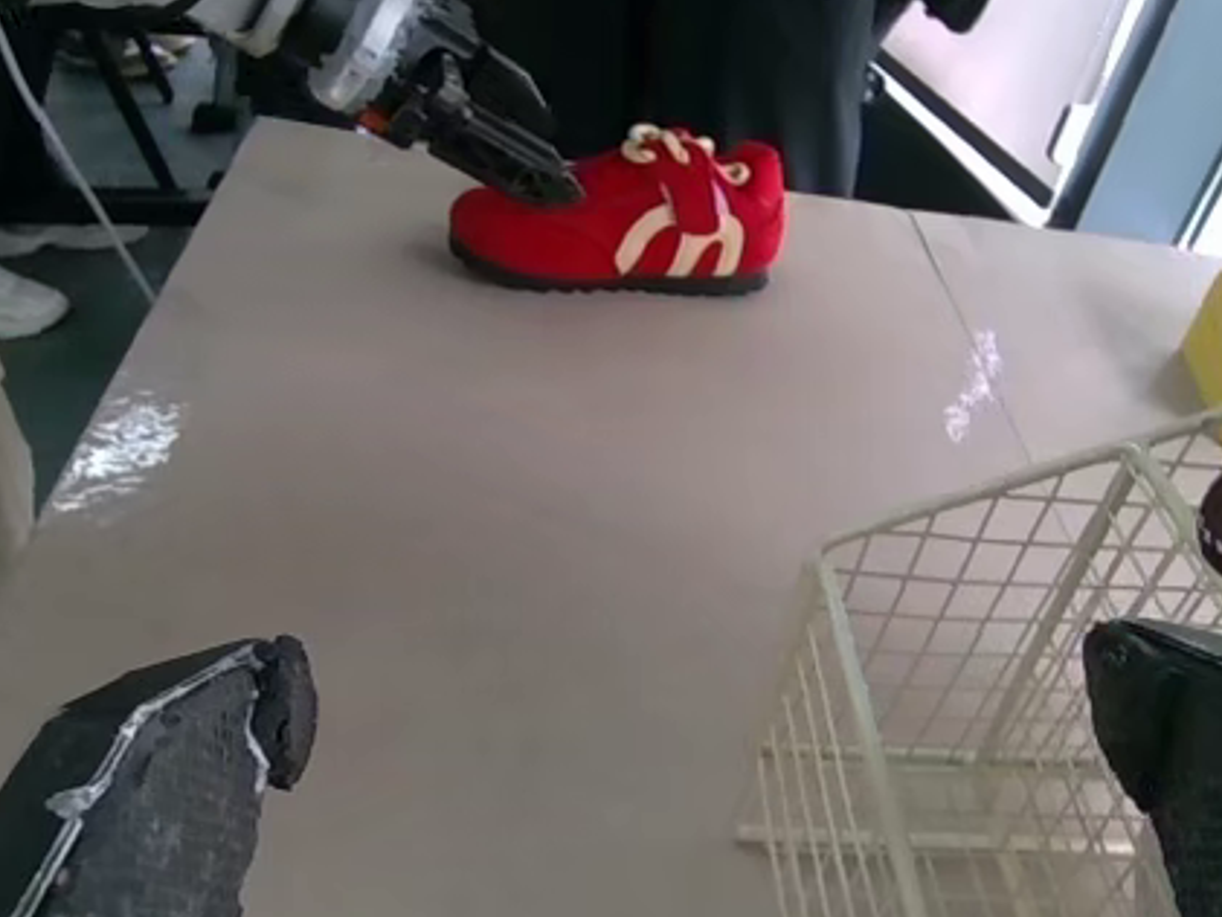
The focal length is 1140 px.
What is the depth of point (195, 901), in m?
0.082
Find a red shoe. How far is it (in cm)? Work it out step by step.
Location: (671, 219)
Edge pixels: (457, 202), (782, 214)
Size in pixels = sqrt((782 - 457)^2 + (214 - 202)^2) = 325 px
Physical size ≈ 15.5 cm
Distance = focal length * physical size / size in pixels = 1140 * 15.5 / 325 = 54.4 cm
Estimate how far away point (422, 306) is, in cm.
51.6
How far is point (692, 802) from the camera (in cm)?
32.5
